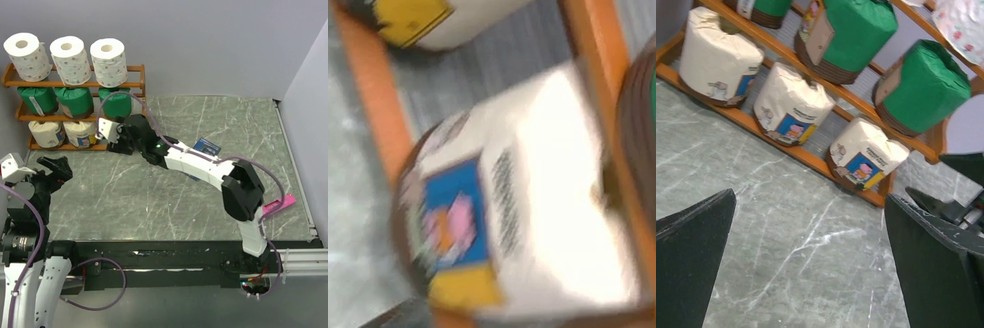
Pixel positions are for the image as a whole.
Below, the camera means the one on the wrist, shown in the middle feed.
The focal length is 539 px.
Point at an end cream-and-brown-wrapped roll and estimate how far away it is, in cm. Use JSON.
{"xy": [526, 193], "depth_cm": 21.4}
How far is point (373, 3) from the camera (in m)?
0.27
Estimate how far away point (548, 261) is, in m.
0.22
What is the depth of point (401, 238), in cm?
27.5
